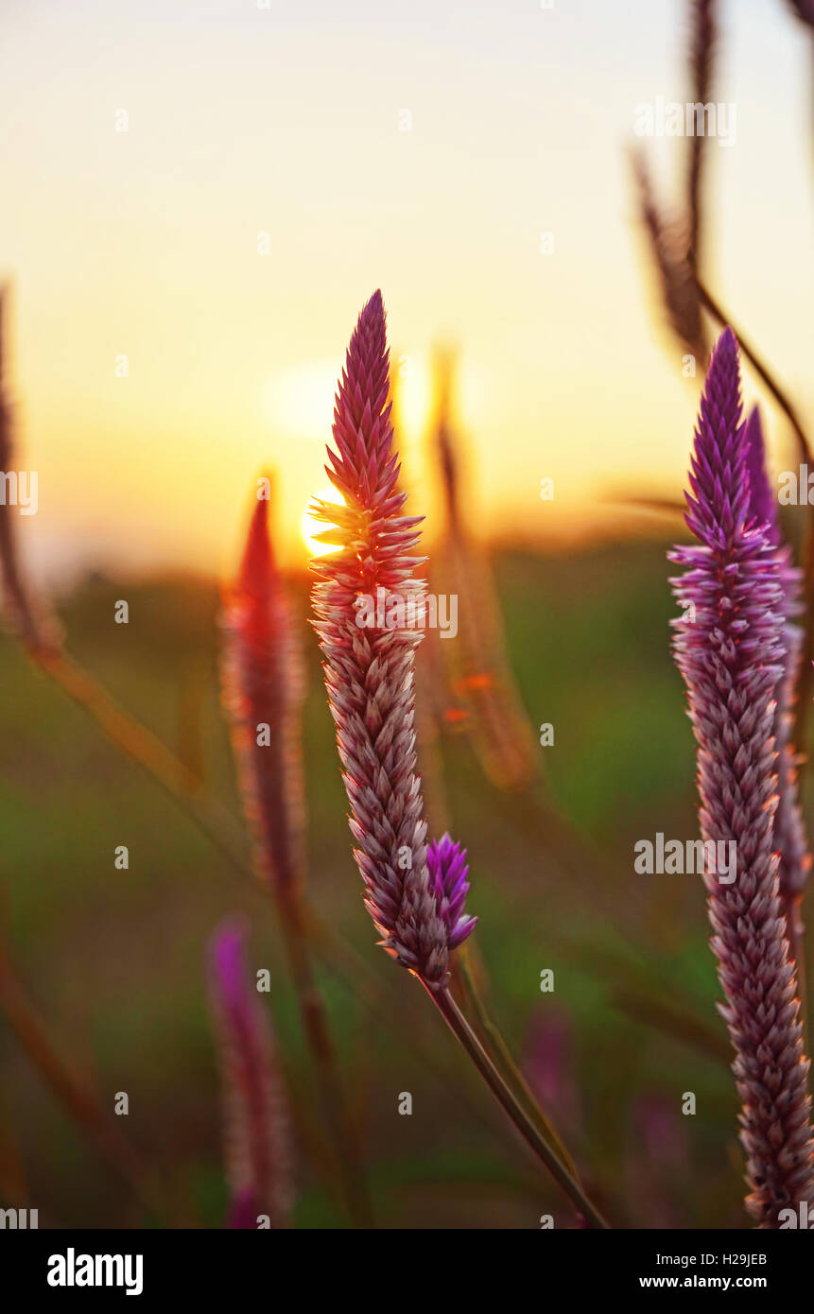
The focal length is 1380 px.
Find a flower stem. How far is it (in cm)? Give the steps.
Location: (323, 1060)
Opposite edges: (285, 891), (366, 1227)
Size in the image = √((366 - 285)² + (1227 - 891)²) = 346 px
Real size ≈ 7.6 cm
Distance from the camera = focal length × real size / size in the image = 1380 × 7.6 / 346 = 30.3 cm
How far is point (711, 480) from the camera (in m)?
0.178
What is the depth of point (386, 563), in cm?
17.2
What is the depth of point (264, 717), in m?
0.286
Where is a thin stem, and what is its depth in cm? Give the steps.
Location: (511, 1104)
Opposite edges: (420, 977), (604, 1227)
Size in the image = √((604 - 420)² + (1227 - 977)²) = 310 px
Real size ≈ 3.8 cm
Distance from the camera = focal length × real size / size in the image = 1380 × 3.8 / 310 = 16.9 cm
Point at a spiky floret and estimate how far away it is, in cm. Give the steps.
Location: (375, 660)
Opposite edges: (364, 307), (412, 970)
Size in the image = √((412 - 364)² + (970 - 307)²) = 665 px
Real size ≈ 8.2 cm
Distance from the camera = focal length × real size / size in the image = 1380 × 8.2 / 665 = 17.0 cm
